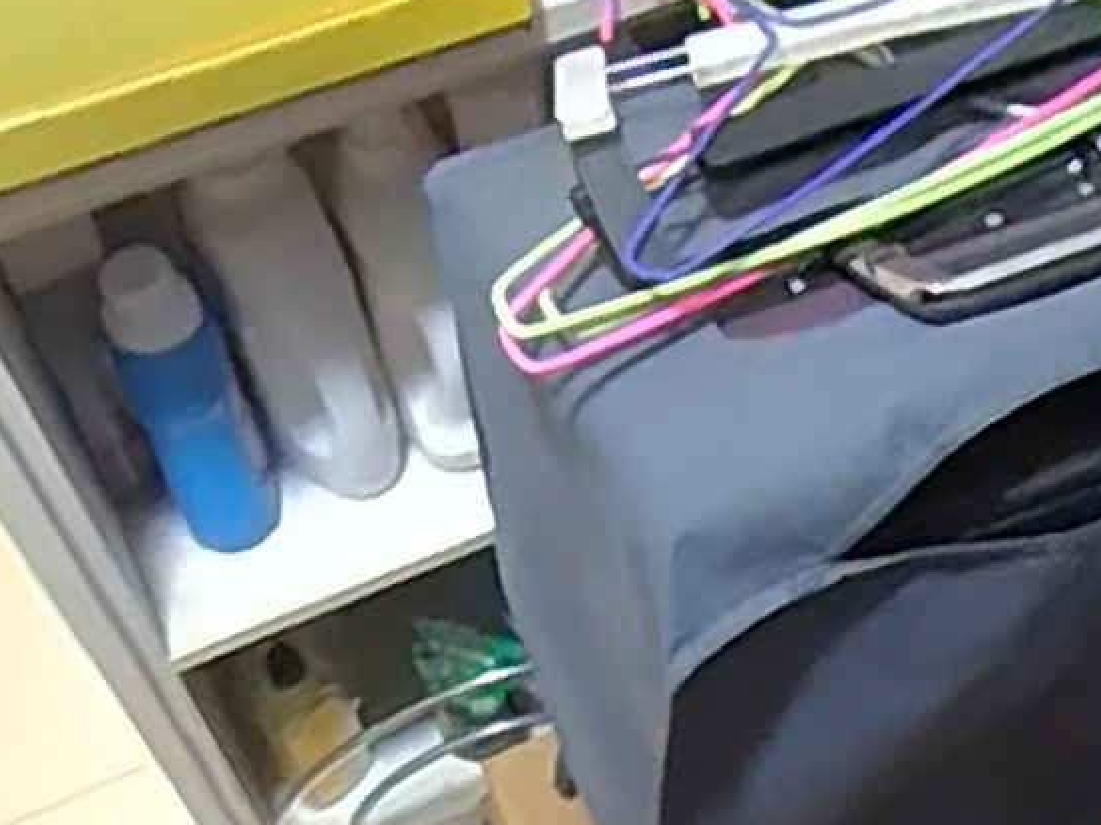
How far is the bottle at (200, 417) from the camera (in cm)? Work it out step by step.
Edge pixels: (127, 245), (242, 551)
True size ≈ 21.3 cm
Size in pixels = √((242 - 127)² + (551 - 245)²) = 327 px
Focal length ≈ 1600 px
Depth = focal length × true size / size in pixels = 1600 × 21.3 / 327 = 104.2 cm
